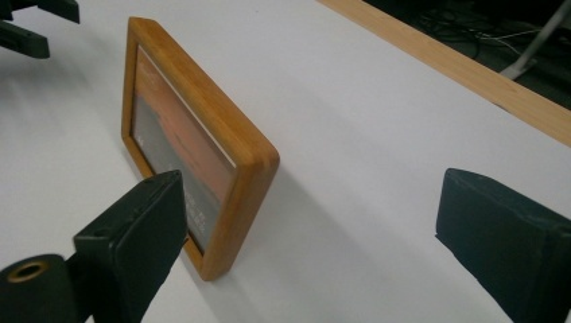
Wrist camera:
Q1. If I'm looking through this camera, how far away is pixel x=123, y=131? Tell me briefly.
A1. Approximately 27.2 centimetres.

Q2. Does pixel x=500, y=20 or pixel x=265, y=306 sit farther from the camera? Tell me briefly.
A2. Farther: pixel x=500, y=20

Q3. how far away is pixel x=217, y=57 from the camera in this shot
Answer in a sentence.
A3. I'd estimate 37.7 centimetres.

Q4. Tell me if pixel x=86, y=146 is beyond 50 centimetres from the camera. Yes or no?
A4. no

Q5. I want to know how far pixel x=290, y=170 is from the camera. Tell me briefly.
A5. Roughly 28.2 centimetres.

